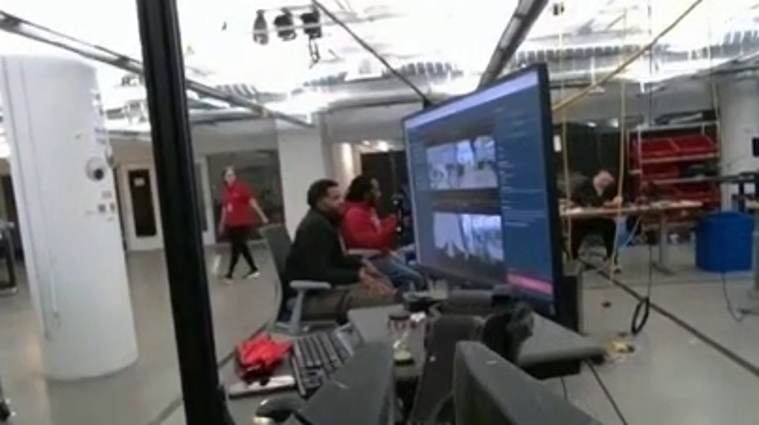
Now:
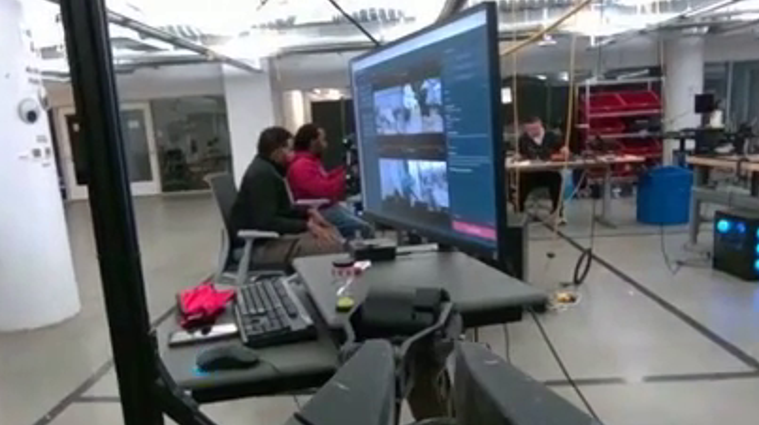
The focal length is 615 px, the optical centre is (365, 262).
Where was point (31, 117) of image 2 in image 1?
[97, 174]
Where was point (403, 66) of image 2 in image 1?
[456, 124]
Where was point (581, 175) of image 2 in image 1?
[635, 222]
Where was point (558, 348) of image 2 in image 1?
[618, 402]
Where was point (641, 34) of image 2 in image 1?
[692, 79]
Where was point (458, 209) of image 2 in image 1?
[513, 262]
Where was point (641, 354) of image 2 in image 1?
[706, 408]
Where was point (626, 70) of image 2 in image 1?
[678, 115]
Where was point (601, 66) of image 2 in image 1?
[652, 112]
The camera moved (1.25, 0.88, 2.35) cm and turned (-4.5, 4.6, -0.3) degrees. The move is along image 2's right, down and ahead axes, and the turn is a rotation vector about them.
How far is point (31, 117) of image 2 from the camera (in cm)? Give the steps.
Same point in image 1: (97, 174)
Lens distortion: small
Without the rotation = (97, 174) rotated by (4.5, -4.6, 0.3) degrees = (32, 118)
Disparity in x = 32 − 31 = 1 px, too small to triangulate
Depth ≈ 404.8 cm
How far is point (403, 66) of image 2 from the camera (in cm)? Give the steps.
Same point in image 1: (456, 124)
Lens distortion: small
Without the rotation = (456, 124) rotated by (4.5, -4.6, 0.3) degrees = (408, 74)
Disparity in y = 74 − 66 = 8 px, too small to triangulate
Depth ≈ 128.6 cm
